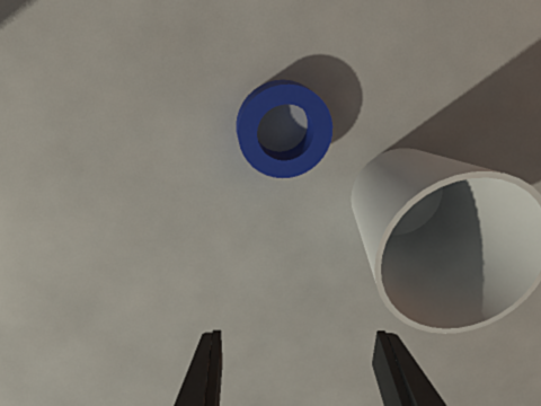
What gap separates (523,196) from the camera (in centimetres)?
22.9

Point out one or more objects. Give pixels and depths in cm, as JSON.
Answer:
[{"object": "cup", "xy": [450, 239], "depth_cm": 29.1}]

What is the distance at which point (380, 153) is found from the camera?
29.5 cm

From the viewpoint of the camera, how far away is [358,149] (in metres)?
0.29

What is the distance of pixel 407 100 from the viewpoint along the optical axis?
0.934ft

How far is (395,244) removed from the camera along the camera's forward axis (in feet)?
1.00

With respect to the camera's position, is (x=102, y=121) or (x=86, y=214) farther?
(x=86, y=214)

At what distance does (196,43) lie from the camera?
257 mm

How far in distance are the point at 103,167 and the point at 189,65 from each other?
0.262ft

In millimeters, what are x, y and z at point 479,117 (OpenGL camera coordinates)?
(127, 52, -294)

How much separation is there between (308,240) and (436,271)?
3.14 inches

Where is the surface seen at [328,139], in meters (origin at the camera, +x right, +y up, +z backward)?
(0.032, 0.036, -0.267)

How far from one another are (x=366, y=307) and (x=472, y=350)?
95 mm

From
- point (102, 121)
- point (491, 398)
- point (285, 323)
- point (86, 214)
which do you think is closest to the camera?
point (102, 121)

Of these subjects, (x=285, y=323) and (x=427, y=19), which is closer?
(x=427, y=19)

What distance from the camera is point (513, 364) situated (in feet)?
1.23

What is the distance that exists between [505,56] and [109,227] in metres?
0.26

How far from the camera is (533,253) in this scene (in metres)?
0.24
